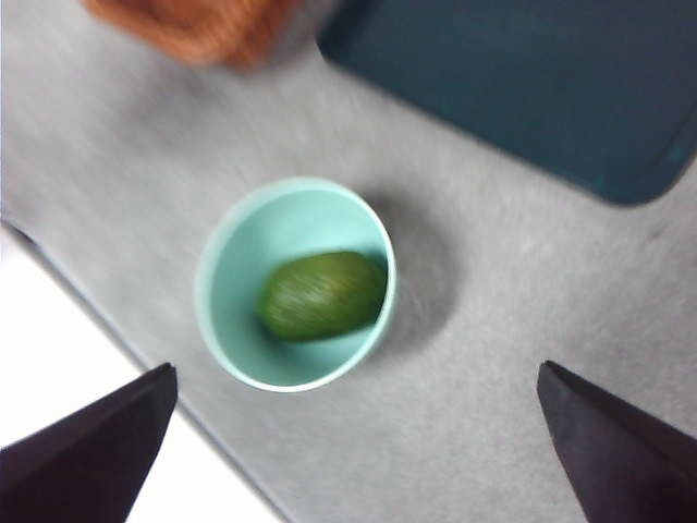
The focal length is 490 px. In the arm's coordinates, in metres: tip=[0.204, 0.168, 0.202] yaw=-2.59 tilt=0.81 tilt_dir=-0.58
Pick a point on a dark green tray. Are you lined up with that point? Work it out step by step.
Dark green tray: pixel (582, 87)
Going straight down, the gripper lands at: (480, 411)
Offset right in the picture ≈ 0.075 m
Offset up in the picture ≈ 0.186 m
Picture right, in the arm's axes = (cos(yaw), sin(yaw)) = (cos(-2.59), sin(-2.59)) = (-0.852, -0.524)
Picture up, in the arm's axes = (-sin(yaw), cos(yaw)) = (0.524, -0.852)
Move = offset right × picture right + offset up × picture up = 0.075 × (-0.852, -0.524) + 0.186 × (0.524, -0.852) = (0.034, -0.198) m
Goal = tip + move = (0.204, 0.168) + (0.034, -0.198) = (0.238, -0.030) m
Length of the move = √(0.034² + (-0.198)²) = 0.201 m
Lined up (within 0.02 m)? 0.201 ≥ 0.02, so no
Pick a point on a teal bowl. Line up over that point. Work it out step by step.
Teal bowl: pixel (294, 218)
Going straight down, the gripper lands at: (480, 411)
Offset right in the picture ≈ -0.099 m
Offset up in the picture ≈ 0.114 m
Picture right, in the arm's axes = (cos(yaw), sin(yaw)) = (cos(-2.59), sin(-2.59)) = (-0.852, -0.524)
Picture up, in the arm's axes = (-sin(yaw), cos(yaw)) = (0.524, -0.852)
Move = offset right × picture right + offset up × picture up = -0.099 × (-0.852, -0.524) + 0.114 × (0.524, -0.852) = (0.144, -0.045) m
Goal = tip + move = (0.204, 0.168) + (0.144, -0.045) = (0.348, 0.123) m
Length of the move = √(0.144² + (-0.045)²) = 0.151 m
Already lined up (within 0.02 m)? 0.151 ≥ 0.02, so no
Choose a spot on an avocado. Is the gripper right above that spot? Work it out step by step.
Avocado: pixel (318, 296)
Going straight down, the gripper lands at: (480, 411)
Offset right in the picture ≈ -0.077 m
Offset up in the picture ≈ 0.059 m
Picture right, in the arm's axes = (cos(yaw), sin(yaw)) = (cos(-2.59), sin(-2.59)) = (-0.852, -0.524)
Picture up, in the arm's axes = (-sin(yaw), cos(yaw)) = (0.524, -0.852)
Move = offset right × picture right + offset up × picture up = -0.077 × (-0.852, -0.524) + 0.059 × (0.524, -0.852) = (0.097, -0.010) m
Goal = tip + move = (0.204, 0.168) + (0.097, -0.010) = (0.301, 0.158) m
Length of the move = √(0.097² + (-0.010)²) = 0.098 m
Lined up (within 0.02 m)? 0.098 ≥ 0.02, so no
